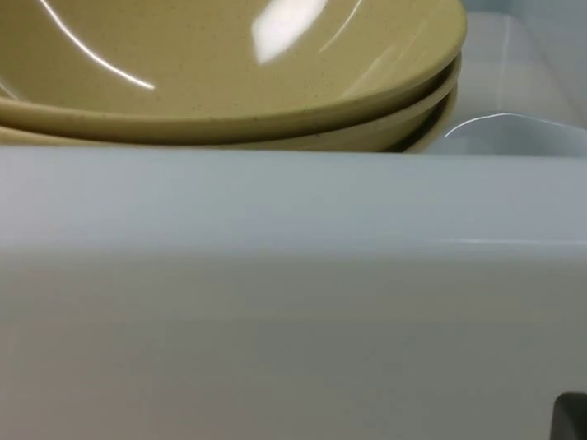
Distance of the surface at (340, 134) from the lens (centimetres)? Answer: 23.9 cm
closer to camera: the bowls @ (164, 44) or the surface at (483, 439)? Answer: The surface at (483, 439)
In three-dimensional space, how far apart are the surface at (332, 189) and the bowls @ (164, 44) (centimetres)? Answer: 25.2 cm
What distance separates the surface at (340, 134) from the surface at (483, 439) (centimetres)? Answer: 10.3 cm
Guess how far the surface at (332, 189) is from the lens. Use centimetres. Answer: 14.9 cm
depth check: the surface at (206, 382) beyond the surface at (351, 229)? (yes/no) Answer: Yes
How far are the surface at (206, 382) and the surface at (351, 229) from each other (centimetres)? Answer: 6.2 cm
